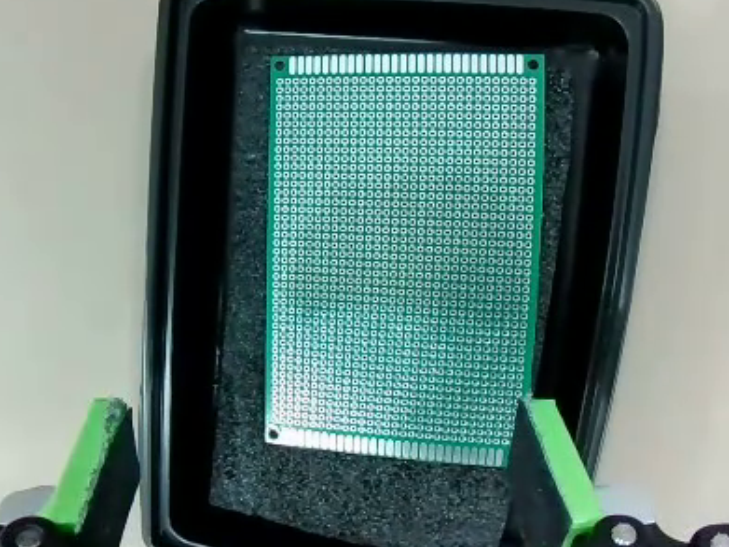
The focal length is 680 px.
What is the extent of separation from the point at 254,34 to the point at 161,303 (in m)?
0.086

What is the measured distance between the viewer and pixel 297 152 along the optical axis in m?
0.196

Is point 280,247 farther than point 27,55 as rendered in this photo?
No

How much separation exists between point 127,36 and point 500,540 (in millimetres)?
210

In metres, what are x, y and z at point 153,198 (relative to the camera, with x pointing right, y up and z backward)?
(-0.061, 0.021, -0.188)

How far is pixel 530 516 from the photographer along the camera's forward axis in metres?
0.123

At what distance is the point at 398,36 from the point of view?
18.3cm

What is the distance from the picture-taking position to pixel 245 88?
7.71 inches

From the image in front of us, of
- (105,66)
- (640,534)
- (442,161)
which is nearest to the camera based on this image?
(640,534)

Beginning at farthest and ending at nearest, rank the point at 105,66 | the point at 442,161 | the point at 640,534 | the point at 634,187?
the point at 105,66
the point at 442,161
the point at 634,187
the point at 640,534

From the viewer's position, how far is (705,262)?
0.191 meters

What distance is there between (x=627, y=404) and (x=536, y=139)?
0.293 ft

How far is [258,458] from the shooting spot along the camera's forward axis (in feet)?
0.702

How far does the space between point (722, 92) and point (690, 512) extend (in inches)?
5.41

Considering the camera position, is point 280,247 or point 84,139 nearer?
point 280,247

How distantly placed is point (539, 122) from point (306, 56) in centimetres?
7.0

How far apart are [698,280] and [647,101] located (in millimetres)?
63

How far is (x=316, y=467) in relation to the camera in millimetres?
212

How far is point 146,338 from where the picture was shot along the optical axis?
0.196m

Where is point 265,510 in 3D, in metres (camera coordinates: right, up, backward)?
(-0.032, -0.080, -0.217)

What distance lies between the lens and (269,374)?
20.8cm

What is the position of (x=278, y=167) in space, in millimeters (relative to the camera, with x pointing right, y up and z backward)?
(-25, 32, -198)

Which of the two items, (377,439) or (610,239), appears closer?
(610,239)
